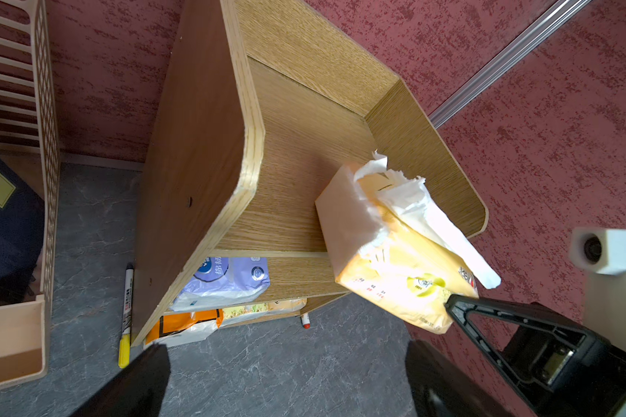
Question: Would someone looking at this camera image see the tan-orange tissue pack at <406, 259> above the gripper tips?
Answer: yes

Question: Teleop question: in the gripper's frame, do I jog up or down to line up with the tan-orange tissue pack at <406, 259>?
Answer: down

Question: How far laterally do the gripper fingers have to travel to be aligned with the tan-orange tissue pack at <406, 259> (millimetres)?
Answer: right by 86 mm

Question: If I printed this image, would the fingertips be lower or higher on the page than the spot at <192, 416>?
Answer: higher

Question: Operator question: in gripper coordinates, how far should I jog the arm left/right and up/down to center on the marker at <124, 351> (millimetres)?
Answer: left by 233 mm, then down by 235 mm

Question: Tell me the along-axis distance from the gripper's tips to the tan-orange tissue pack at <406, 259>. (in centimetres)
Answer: 8.5 cm

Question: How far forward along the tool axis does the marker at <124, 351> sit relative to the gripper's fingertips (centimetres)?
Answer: 17.1 cm

